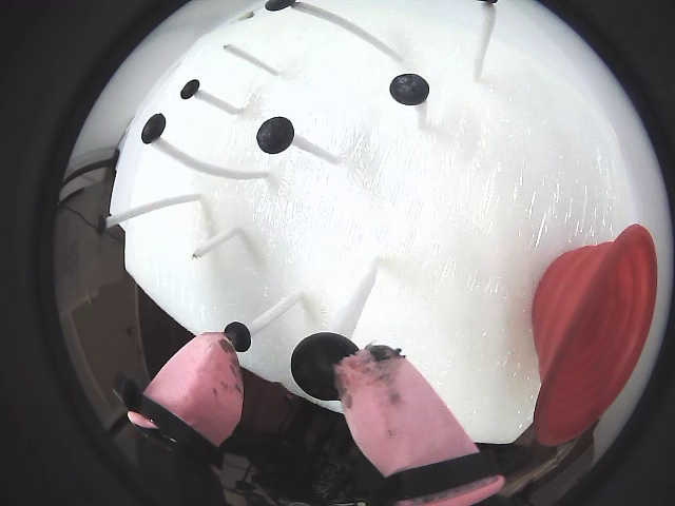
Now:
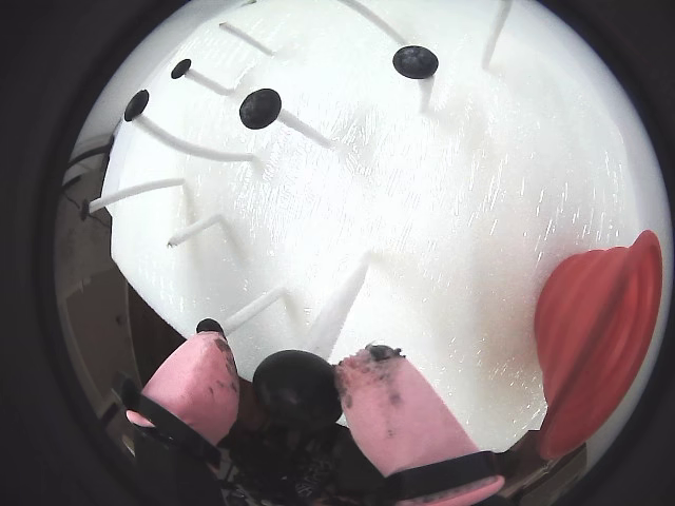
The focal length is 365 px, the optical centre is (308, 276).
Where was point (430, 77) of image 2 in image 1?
[423, 103]
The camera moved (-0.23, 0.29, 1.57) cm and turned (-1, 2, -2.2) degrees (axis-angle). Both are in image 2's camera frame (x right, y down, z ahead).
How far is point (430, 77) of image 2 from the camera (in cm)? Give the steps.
Match in image 1: (423, 103)
Lens distortion: small
Without the rotation = (423, 103) rotated by (1, -2, 2.2) degrees = (417, 101)
Parallax in y = 101 - 77 = 24 px
Pixels from centre = 101 - 276 = -175 px
Depth = (focal length * move down - pixels from centre * move ahead) / parallax = (365 * 0.29 - (-175) * 1.57) / 24 = (105.85 - (-274.75)) / 24 = 380.6 / 24 = 15.9 cm
